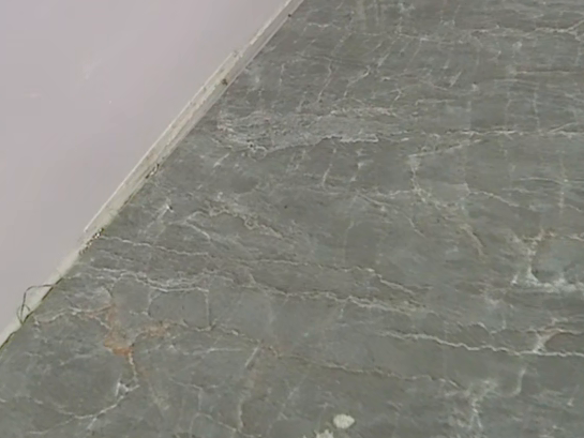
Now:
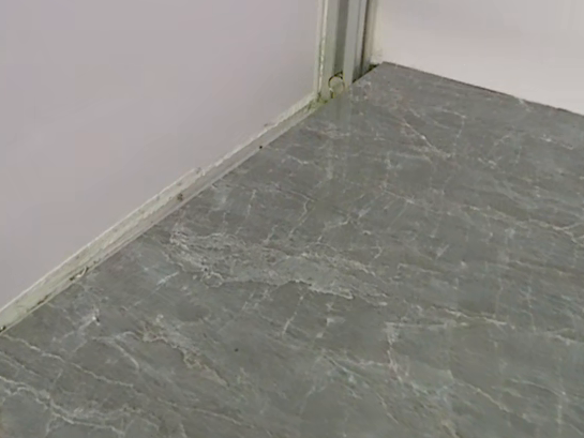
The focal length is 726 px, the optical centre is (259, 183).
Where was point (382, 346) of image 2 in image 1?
[406, 176]
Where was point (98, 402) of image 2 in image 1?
[183, 271]
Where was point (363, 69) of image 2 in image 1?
out of view
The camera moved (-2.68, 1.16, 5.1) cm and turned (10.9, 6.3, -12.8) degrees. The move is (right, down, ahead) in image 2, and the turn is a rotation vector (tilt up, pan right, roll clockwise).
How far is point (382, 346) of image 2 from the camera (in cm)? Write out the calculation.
Match in image 1: (406, 176)
Lens distortion: small, but non-square pixels can throw off triangulation
Depth ~ 30.6 cm
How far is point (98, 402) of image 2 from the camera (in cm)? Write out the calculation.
Match in image 1: (183, 271)
Lens distortion: small, but non-square pixels can throw off triangulation
Depth ~ 27.6 cm
